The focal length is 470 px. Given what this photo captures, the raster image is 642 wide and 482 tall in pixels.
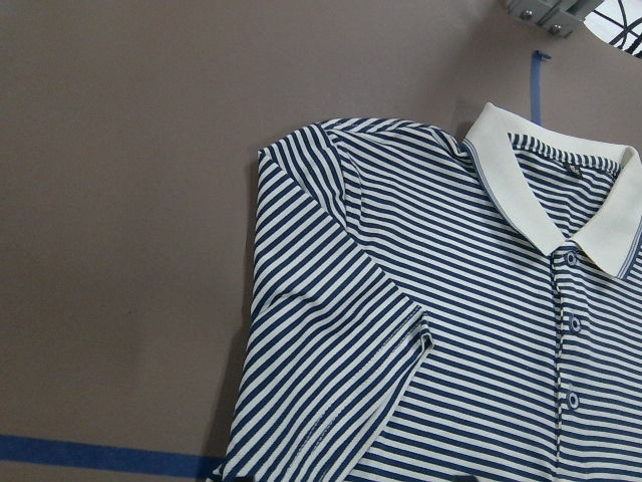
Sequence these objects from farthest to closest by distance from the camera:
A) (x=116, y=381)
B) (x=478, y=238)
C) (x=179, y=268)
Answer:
(x=478, y=238), (x=179, y=268), (x=116, y=381)

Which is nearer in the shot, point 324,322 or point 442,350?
point 324,322

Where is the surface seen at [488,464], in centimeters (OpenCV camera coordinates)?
(9.6, 12.7, 26.9)

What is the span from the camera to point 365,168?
0.304 m

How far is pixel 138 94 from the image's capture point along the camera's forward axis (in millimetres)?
266

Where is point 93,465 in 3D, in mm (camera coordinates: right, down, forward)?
(-101, 98, 206)

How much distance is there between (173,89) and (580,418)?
32.6 cm

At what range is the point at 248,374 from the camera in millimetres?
232

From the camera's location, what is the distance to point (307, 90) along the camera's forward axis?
0.308m

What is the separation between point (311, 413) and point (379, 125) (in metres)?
0.190

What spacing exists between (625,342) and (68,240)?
372 mm

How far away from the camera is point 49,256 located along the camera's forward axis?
22.5cm

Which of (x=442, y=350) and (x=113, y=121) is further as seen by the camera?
(x=442, y=350)

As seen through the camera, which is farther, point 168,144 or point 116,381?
point 168,144

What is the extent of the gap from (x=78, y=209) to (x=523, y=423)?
282 millimetres

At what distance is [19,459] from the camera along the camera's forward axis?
0.649 feet

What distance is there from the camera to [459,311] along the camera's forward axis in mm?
296

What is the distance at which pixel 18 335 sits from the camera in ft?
0.693

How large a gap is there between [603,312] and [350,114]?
9.18 inches

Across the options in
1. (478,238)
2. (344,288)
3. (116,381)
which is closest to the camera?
(116,381)

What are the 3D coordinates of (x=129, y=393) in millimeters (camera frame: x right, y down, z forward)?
(-90, 70, 219)

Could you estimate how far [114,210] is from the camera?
0.242 m

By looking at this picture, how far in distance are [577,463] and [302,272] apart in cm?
21.2
